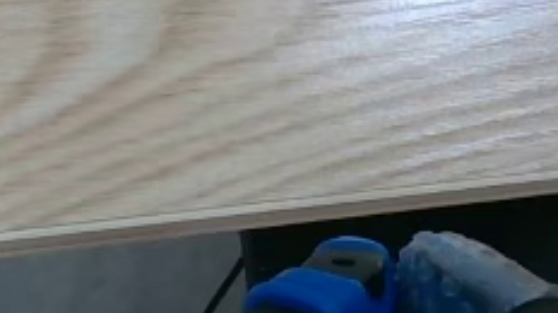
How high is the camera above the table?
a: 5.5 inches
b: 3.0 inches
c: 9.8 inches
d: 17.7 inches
a: 5.5 inches
